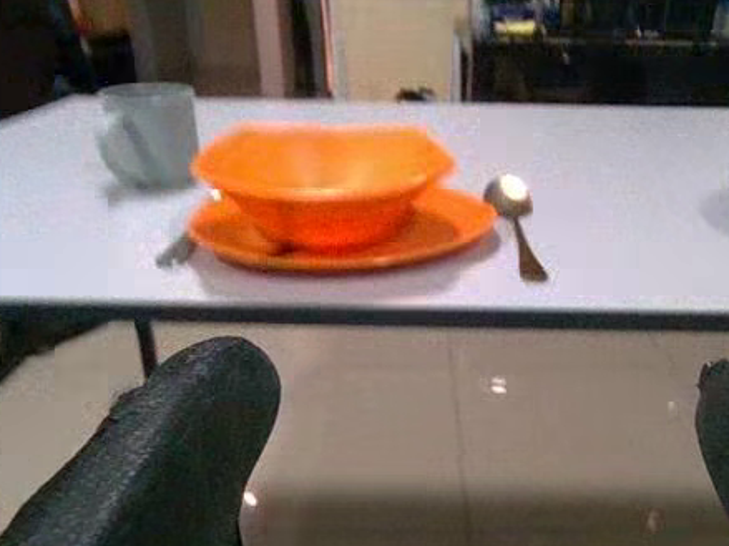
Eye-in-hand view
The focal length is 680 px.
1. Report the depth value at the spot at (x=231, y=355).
0.089 m
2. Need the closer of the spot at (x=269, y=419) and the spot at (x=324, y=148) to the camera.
The spot at (x=269, y=419)
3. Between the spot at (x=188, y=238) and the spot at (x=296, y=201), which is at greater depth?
The spot at (x=188, y=238)
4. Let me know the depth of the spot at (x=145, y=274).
0.469 m
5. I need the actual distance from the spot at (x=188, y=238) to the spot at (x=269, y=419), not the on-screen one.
0.428 m
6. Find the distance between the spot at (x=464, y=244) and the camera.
0.495 m
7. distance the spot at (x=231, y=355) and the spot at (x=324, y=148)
0.438 m
